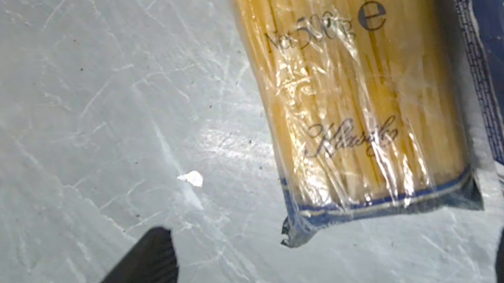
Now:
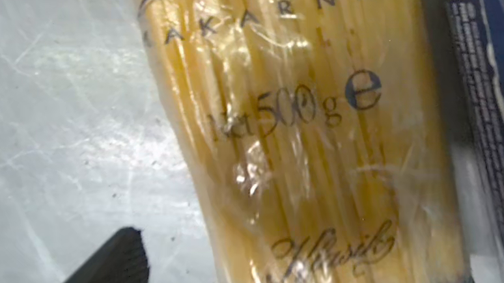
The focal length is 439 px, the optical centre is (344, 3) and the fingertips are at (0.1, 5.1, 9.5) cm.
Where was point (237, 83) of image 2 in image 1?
[283, 10]
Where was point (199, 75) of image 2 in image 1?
[258, 5]
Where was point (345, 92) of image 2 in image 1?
[358, 17]
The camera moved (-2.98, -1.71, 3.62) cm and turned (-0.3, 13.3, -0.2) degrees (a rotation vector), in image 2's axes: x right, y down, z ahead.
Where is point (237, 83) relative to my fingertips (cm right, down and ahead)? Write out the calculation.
In image 1: (283, 10)
Lens distortion: small
With the camera's turn undone = (283, 10) rotated by (0.3, -13.3, 0.2) degrees = (174, 8)
Disparity in y = 8 − 83 = -75 px
Pixels from centre = 8 − 3 = 5 px
Depth = (focal length × move down − pixels from centre × move ahead) ÷ disparity = (439 × (-1.71) − 5 × 3.62) ÷ (-75) = (-750.69 − 18.1) ÷ (-75) = -768.79 ÷ (-75) = 10.3 cm
Right of the camera ≈ -2.5 cm
Down from the camera ≈ 1.7 cm
From the fingertips = (right, down, depth) − fingertips = (-2.5, 1.7, 10.3) − (0.1, 5.1, 9.5) = (-2.6, -3.4, 0.8) cm
If I closed now, would that point be between the fingertips? no
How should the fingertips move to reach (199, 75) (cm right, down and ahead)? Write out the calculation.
In image 1: (258, 5)
Lens distortion: small
With the camera's turn undone = (258, 5) rotated by (0.3, -13.3, 0.2) degrees = (145, 2)
Disparity in y = 2 − 75 = -73 px
Pixels from centre = 2 − 3 = -1 px
Depth = (focal length × move down − pixels from centre × move ahead) ÷ disparity = (439 × (-1.71) − (-1) × 3.62) ÷ (-73) = (-750.69 − (-3.62)) ÷ (-73) = -747.07 ÷ (-73) = 10.2 cm
Right of the camera ≈ -3.4 cm
Down from the camera ≈ 1.5 cm
From the fingertips = (right, down, depth) − fingertips = (-3.4, 1.5, 10.2) − (0.1, 5.1, 9.5) = (-3.5, -3.6, 0.7) cm
If I closed now, would that point be between the fingertips? no
